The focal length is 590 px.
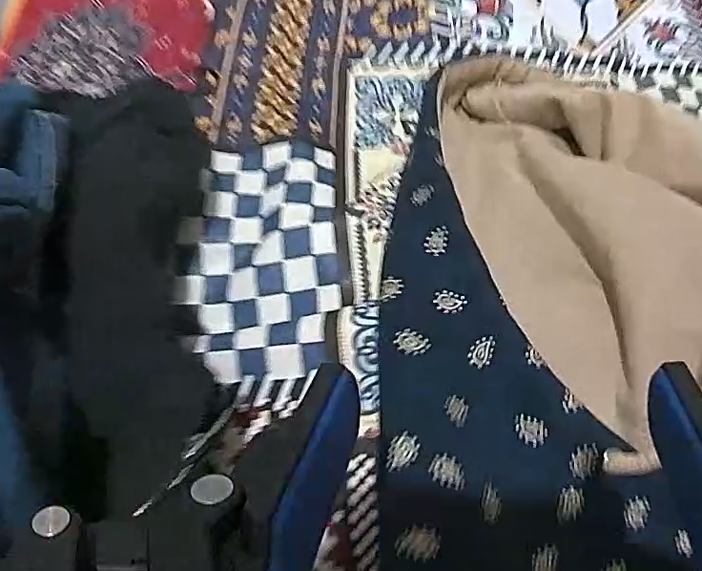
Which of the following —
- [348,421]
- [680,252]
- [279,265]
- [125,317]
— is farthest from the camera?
[279,265]

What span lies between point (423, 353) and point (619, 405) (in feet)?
0.237

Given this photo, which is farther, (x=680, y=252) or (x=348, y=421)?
(x=680, y=252)

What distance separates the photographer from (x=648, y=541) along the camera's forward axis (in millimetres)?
171

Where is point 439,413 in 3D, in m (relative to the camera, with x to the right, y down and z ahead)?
(0.028, 0.043, 0.190)

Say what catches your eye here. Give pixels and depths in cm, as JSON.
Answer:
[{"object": "navy patterned hoodie", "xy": [502, 375], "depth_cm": 20.0}, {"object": "black garment", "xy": [130, 261], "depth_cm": 22.5}]

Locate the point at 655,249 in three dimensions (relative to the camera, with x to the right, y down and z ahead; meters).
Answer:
(0.111, -0.012, 0.195)

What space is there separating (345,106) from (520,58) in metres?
0.114

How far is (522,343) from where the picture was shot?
0.673 feet

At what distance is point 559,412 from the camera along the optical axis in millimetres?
192

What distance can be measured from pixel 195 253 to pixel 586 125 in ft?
0.653

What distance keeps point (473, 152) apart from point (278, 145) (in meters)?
0.109

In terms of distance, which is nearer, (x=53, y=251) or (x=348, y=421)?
(x=348, y=421)

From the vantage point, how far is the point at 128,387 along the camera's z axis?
20.2 centimetres

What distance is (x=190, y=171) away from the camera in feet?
0.855

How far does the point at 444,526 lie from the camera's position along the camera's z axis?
0.542ft

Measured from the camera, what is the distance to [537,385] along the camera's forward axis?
19.7 centimetres

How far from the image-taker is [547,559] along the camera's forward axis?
0.167 m
